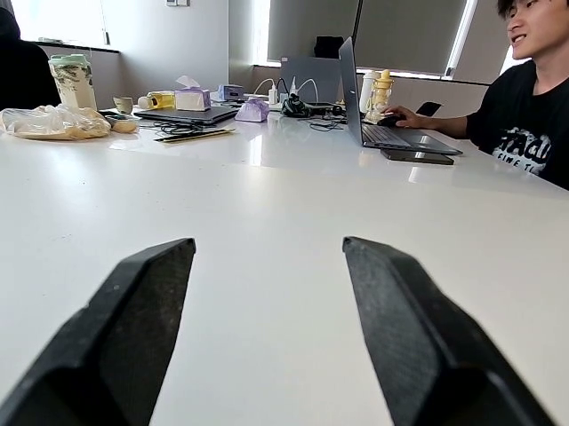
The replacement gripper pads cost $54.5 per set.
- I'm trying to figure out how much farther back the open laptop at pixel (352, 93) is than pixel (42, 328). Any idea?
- 21.6 inches
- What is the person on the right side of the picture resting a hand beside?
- An open laptop
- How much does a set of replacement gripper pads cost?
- A set of replacement gripper pads costs $54.5.
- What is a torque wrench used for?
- A torque wrench is used to tighten a bolt or nut to a specific torque.
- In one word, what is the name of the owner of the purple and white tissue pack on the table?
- Unknown
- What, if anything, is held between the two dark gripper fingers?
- The gripper isn't holding anything; the space between its fingers is empty.
